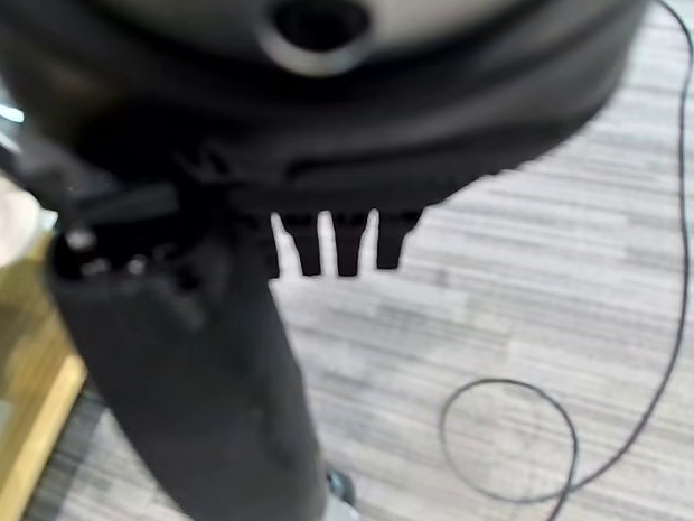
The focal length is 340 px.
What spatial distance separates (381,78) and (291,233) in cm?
5.5

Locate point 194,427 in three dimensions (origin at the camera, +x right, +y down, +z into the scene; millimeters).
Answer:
(-32, 35, 69)

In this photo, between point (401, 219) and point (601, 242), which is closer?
point (401, 219)

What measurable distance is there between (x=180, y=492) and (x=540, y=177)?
65.6 cm

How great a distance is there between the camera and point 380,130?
0.053 m

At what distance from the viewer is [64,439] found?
50.7cm

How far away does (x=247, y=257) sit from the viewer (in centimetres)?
7.2

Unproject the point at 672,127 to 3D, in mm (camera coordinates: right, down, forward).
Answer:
(560, -229, 591)

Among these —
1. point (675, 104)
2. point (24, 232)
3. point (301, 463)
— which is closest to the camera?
point (301, 463)

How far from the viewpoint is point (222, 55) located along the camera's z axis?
0.045m

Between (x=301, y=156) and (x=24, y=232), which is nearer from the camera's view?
(x=301, y=156)

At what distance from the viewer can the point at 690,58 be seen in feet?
2.089

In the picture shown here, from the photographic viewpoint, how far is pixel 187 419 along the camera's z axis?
0.068 m

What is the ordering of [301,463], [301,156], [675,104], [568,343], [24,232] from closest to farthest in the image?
[301,156] → [301,463] → [24,232] → [568,343] → [675,104]

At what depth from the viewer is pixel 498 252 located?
0.542 m

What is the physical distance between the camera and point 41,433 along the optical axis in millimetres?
425

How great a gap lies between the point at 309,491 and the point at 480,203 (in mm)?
561

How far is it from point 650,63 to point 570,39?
2.881 ft

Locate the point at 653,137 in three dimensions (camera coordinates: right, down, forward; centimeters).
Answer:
(52.4, -21.1, 58.9)

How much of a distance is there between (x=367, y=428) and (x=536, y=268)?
35.1 cm

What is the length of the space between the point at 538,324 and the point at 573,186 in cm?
24.8

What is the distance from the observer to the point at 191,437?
0.070 metres

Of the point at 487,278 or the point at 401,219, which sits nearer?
the point at 401,219
